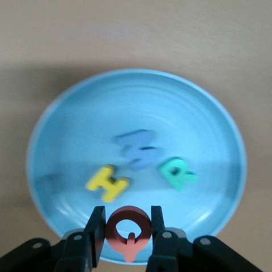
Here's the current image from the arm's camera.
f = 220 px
Operator: Is the spot at (154, 180) nearer than 100 millimeters to the camera or not?
Robot: no
Operator: Estimate the distance from the camera to the blue plate at (73, 125). Measure in mm.
Robot: ~204 millimeters
Operator: Does the camera see the spot at (9, 197) at a greater distance than the spot at (37, 155)?
Robot: yes
Operator: How far into the scene is the spot at (174, 242), counting from the camera? Measure in mm.
Robot: ~110 millimeters
Operator: the depth at the spot at (156, 65)? Measure in mm.
Robot: ~195 millimeters
